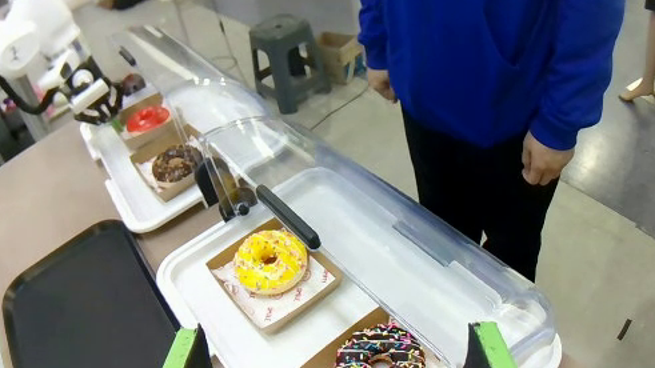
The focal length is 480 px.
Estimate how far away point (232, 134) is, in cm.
60.7
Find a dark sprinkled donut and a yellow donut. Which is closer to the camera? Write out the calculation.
Dark sprinkled donut: at (384, 343), depth ≈ 48.5 cm
Yellow donut: at (271, 260), depth ≈ 60.9 cm
Depths: 48.5 < 60.9
Closer to the camera: dark sprinkled donut
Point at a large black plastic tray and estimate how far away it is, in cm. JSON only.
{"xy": [91, 326], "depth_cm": 58.2}
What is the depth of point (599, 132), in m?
2.070
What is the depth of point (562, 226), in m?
1.653
